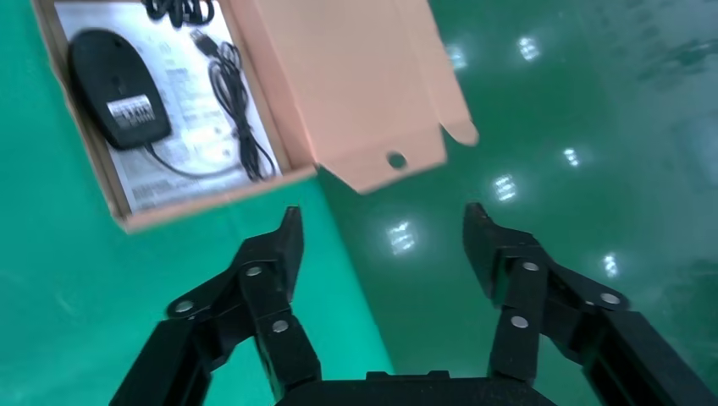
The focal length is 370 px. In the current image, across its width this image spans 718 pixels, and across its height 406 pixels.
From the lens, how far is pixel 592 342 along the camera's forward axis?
0.099 metres

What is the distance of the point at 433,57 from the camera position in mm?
496

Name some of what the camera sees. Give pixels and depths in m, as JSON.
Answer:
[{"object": "mouse", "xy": [114, 90], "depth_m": 0.329}]

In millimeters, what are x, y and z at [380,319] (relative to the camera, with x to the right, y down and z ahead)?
(23, 136, 448)

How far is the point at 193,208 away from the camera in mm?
351

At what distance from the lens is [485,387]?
2.72 inches

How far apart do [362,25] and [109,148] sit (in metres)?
0.309

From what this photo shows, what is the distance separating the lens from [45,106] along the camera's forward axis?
317 millimetres

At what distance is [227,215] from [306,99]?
14.9 cm

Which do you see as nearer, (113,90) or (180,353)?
(180,353)

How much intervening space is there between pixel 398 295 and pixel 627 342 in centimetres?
39.3

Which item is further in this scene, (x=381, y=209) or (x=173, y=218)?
(x=381, y=209)

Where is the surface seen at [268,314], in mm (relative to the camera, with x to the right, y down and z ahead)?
(-23, 27, 92)

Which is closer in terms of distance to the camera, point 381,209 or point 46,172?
point 46,172

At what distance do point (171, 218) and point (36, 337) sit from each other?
0.131 metres

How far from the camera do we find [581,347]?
10.4cm

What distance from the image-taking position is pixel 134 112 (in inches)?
13.28

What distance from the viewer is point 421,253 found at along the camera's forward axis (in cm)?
50.2
